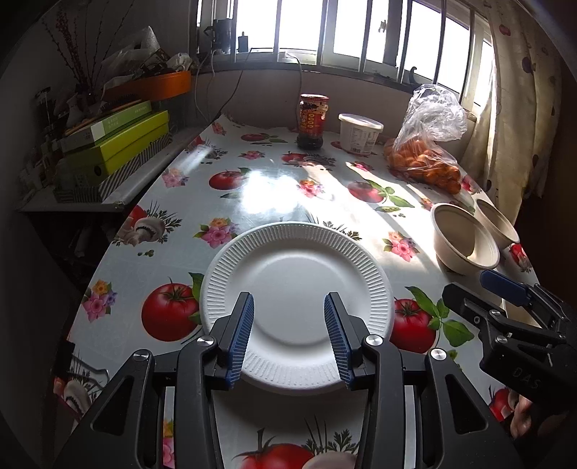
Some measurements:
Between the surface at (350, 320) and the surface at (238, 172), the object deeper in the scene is the surface at (238, 172).
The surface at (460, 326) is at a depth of 0.188 metres.
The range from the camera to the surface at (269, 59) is 0.534 metres.
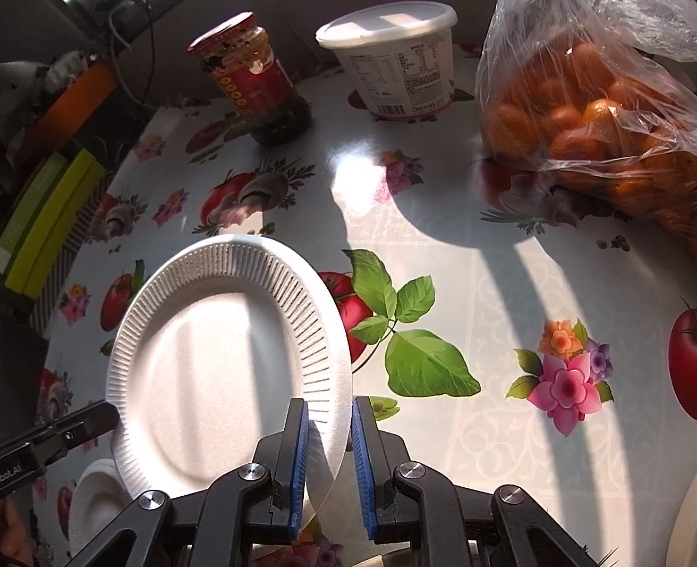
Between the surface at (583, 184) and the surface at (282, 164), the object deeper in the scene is the surface at (282, 164).
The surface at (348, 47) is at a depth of 0.197 metres.
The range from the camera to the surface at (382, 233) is 0.206 metres.
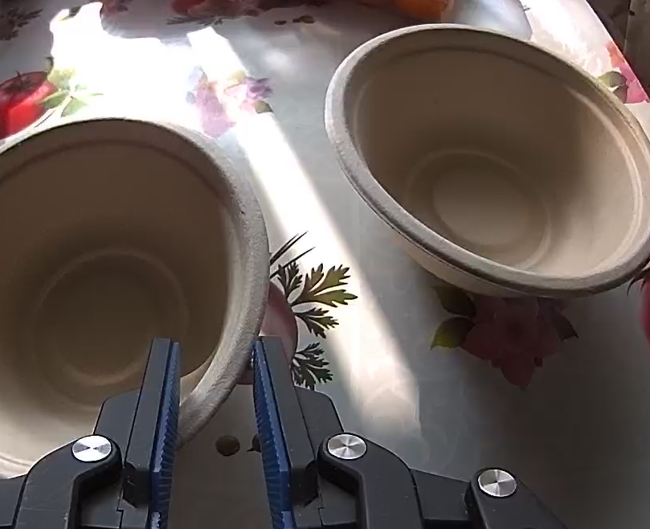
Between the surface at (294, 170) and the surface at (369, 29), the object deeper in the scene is the surface at (369, 29).
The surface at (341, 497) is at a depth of 0.076 metres.
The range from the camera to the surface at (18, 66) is 0.281 metres.
